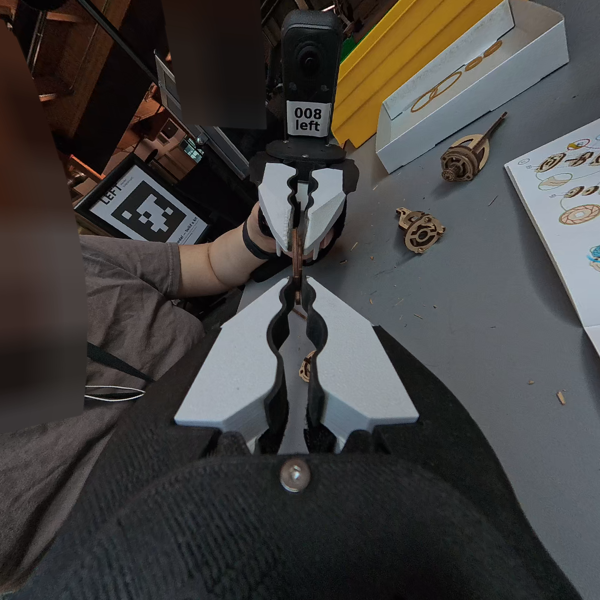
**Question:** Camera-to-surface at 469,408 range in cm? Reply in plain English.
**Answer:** Estimated at 12.7 centimetres.

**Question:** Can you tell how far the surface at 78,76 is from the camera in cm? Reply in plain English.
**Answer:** 398.1 centimetres, roughly.

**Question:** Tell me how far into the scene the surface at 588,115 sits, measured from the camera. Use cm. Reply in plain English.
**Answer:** Maybe 17.7 centimetres.

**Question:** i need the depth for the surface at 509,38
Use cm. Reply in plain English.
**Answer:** Around 31.4 centimetres.

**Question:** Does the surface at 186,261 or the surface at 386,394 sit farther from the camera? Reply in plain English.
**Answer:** The surface at 186,261, by depth.

